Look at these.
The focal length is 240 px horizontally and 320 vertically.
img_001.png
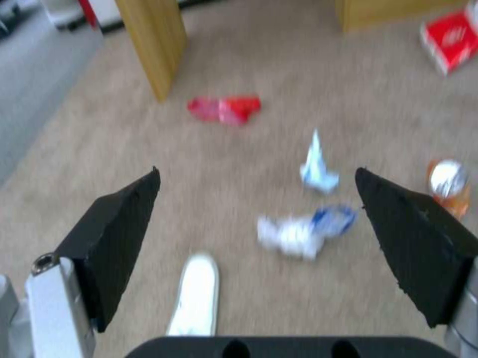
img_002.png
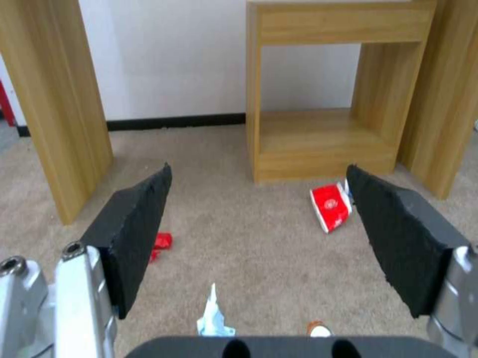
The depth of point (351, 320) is 55 cm.
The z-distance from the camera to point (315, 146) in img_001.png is 52 cm.
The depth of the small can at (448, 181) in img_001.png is 41 cm.
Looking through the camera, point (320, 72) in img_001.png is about 73 cm away.
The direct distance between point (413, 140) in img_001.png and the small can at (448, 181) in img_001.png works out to 14 cm.
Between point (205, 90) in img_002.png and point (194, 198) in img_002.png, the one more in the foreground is point (194, 198) in img_002.png.
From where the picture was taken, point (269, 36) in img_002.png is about 77 cm away.
